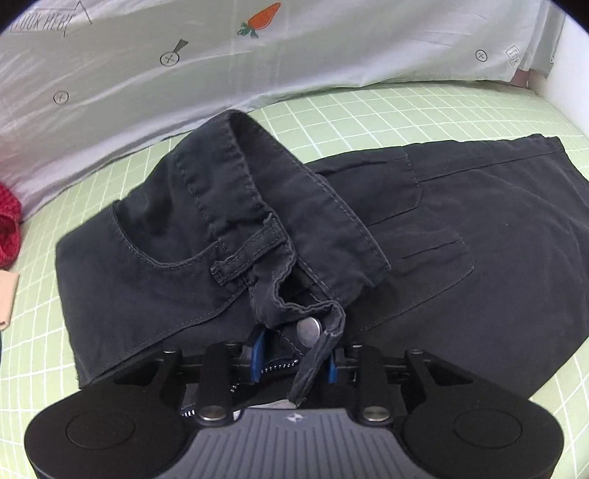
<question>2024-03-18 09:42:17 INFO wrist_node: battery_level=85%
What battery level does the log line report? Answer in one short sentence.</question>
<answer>The log line reports a battery level of 85%.</answer>
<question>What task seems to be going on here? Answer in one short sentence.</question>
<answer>A pair of dark trousers seems to be getting folded.</answer>
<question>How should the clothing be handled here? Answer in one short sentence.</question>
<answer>Grip the fabric firmly by the waistband and keep the jaws clear of the zip and button.</answer>
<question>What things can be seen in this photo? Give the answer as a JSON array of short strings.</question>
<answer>["dark trousers", "light green checked sheet", "white fabric with small drawings", "black gripper", "bumpy red item at the left edge", "beige item at the left edge"]</answer>
<question>Which has the lower depth value, the white grid seen at column 405, row 107 or point column 226, row 398? Answer in a sentence.</question>
<answer>In this photo, of the white grid seen at column 405, row 107 and point column 226, row 398, the one closer to the camera is point column 226, row 398.</answer>
